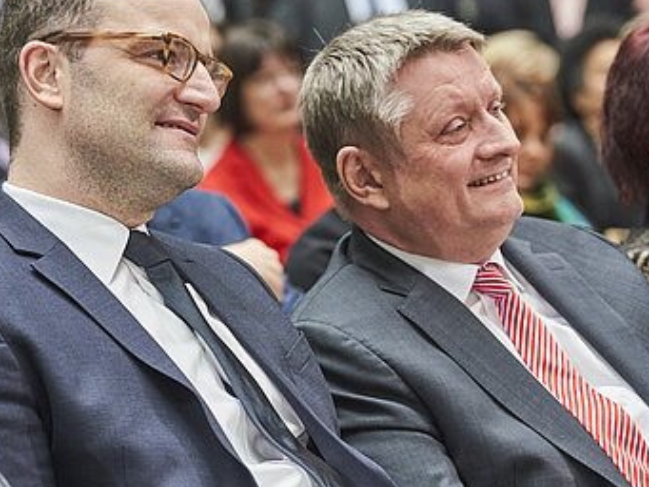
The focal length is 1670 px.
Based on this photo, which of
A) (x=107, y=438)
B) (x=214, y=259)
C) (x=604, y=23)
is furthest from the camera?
(x=604, y=23)

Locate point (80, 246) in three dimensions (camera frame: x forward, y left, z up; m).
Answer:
(2.26, 0.33, 0.00)

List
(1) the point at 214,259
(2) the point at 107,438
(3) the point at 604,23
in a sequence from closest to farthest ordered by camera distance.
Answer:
(2) the point at 107,438, (1) the point at 214,259, (3) the point at 604,23

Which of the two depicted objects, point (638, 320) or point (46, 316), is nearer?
point (46, 316)

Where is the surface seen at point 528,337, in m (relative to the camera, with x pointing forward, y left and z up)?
(2.60, -0.32, -0.15)

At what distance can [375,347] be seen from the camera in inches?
96.2

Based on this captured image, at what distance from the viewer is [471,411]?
2398mm

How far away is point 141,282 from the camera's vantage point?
2.33 m

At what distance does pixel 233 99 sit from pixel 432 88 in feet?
6.32

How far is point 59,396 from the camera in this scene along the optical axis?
81.0 inches

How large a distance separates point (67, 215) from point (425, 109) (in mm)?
616

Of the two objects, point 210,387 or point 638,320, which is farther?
point 638,320

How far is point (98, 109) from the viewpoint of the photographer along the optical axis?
90.5 inches

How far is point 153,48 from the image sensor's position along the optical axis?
2337 mm

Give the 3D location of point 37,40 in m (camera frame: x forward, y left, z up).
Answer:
(2.34, 0.40, 0.28)

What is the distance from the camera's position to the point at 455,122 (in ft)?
8.48

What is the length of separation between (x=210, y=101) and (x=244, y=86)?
210 cm

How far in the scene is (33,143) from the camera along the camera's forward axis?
2.34 m

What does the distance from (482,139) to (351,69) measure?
0.23 m

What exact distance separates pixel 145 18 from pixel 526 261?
0.79 m

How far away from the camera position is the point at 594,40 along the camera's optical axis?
534 cm

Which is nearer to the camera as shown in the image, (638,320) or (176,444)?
(176,444)

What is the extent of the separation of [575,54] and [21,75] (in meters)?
3.33
